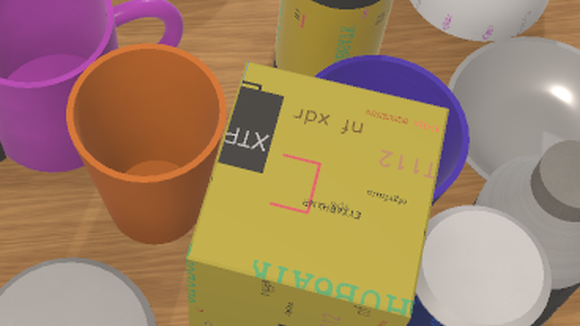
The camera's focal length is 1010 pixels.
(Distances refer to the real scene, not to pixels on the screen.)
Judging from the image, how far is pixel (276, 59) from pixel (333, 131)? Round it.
23 centimetres.

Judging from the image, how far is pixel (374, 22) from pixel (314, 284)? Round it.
22 centimetres.

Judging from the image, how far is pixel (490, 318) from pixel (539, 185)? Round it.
6 centimetres.

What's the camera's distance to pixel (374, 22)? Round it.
49 centimetres.

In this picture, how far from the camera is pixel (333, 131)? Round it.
33 centimetres.

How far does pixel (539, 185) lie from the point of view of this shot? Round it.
41 centimetres.

